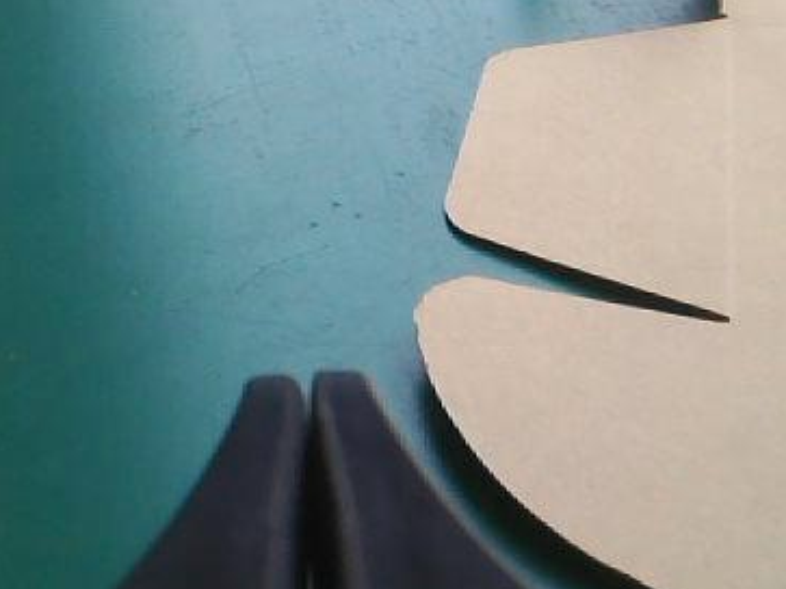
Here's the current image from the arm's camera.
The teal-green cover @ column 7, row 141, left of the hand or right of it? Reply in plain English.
For alignment with the teal-green cover @ column 7, row 141, the direction of travel is left.
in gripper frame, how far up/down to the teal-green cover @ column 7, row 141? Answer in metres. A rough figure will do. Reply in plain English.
The up/down offset of the teal-green cover @ column 7, row 141 from the tool axis, in the end effector's frame, is 0.08 m down.
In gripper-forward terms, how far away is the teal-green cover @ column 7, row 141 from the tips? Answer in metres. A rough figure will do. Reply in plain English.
Moving straight along its axis, the tool tip reaches the level of the teal-green cover @ column 7, row 141 after 0.33 m.
